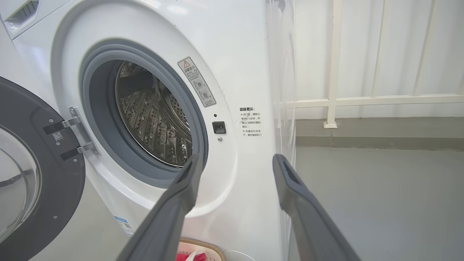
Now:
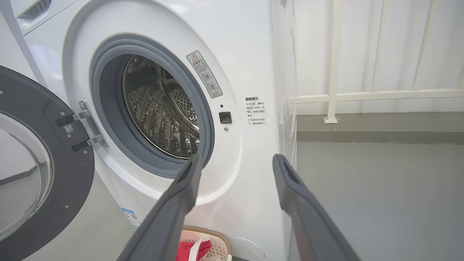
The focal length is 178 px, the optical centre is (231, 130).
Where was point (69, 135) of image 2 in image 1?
[57, 142]
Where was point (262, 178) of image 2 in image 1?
[258, 192]
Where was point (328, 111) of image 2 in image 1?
[328, 116]
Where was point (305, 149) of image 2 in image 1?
[304, 154]
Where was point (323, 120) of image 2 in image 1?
[323, 124]
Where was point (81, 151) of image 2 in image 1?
[70, 159]
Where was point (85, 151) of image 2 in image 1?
[74, 159]
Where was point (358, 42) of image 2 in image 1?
[358, 46]
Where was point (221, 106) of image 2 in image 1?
[214, 115]
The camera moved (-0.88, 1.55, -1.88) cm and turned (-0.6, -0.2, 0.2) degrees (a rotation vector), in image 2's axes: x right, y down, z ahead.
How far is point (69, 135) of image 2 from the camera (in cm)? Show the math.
Same point in image 1: (57, 142)
Lens distortion: too large to triangulate
Estimated depth ≈ 43.9 cm
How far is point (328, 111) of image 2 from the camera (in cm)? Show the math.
Same point in image 1: (328, 116)
Lens distortion: small
With the camera's turn undone = (328, 116) rotated by (0.6, 0.2, -0.2) degrees = (329, 114)
Parallax in y = 114 − 111 = 3 px, too small to triangulate
Estimated depth ≈ 101.3 cm
